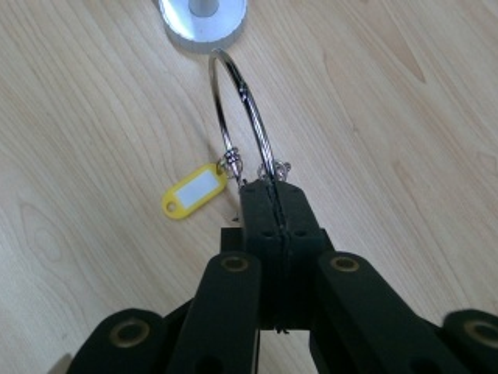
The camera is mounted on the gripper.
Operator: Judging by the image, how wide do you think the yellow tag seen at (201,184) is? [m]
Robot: 0.020 m
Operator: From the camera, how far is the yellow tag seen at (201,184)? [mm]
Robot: 227 mm
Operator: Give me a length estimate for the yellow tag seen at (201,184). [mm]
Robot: 43 mm
